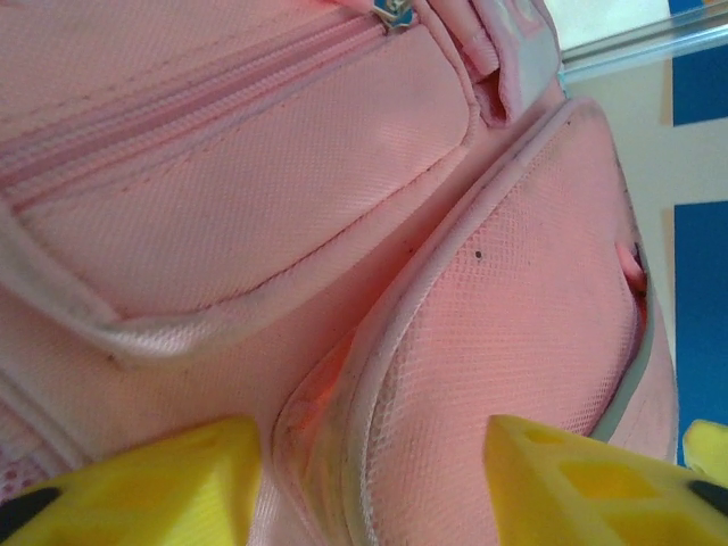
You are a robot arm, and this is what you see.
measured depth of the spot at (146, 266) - 7.7cm
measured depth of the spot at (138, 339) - 7.3cm
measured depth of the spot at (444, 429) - 10.5cm
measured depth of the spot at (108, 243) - 7.4cm
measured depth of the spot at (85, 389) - 7.2cm
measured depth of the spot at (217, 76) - 9.0cm
